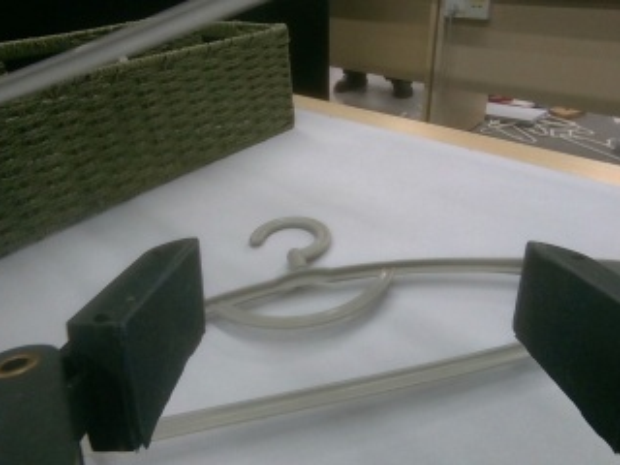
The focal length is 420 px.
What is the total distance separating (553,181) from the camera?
387 millimetres

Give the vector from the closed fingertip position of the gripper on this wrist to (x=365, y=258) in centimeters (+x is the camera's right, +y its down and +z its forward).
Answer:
(2.9, 1.3, 20.0)

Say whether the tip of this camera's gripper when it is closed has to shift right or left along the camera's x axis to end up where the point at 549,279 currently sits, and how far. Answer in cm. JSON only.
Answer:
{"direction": "right", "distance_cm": 3.9}

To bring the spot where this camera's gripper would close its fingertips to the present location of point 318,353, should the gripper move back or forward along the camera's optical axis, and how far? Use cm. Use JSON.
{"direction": "forward", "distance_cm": 13.1}

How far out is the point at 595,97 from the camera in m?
1.343

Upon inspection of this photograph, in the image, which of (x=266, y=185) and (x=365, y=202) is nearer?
(x=365, y=202)

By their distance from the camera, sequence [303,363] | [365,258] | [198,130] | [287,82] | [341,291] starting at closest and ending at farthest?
1. [303,363]
2. [341,291]
3. [365,258]
4. [198,130]
5. [287,82]

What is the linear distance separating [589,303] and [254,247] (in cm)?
27.3

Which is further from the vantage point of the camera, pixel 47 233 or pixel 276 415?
pixel 47 233

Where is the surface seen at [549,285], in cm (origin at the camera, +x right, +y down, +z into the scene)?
(5.1, 1.1, 8.7)

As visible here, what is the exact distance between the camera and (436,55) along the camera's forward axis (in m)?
1.629

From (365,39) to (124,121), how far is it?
5.579ft

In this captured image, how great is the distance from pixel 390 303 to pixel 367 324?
0.081 ft

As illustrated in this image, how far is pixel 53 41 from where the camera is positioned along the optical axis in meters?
0.520

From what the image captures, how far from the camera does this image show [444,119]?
1.841 metres

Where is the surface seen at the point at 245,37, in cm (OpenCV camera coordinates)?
(-6.8, -20.4, 44.1)

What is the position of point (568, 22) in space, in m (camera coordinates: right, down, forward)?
(0.820, -0.667, 1.303)

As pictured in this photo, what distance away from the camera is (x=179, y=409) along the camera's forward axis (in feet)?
0.724

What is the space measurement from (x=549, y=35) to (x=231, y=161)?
1.375 m

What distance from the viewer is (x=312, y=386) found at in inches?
8.90

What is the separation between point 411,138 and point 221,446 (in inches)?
15.32

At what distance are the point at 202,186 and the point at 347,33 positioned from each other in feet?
5.697

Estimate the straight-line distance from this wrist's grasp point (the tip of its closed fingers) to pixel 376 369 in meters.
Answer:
0.141

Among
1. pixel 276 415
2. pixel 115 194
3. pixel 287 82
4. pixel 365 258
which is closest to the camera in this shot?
pixel 276 415

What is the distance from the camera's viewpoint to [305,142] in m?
0.492

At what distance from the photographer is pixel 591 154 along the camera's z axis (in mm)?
1754

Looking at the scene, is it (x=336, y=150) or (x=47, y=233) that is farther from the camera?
(x=336, y=150)
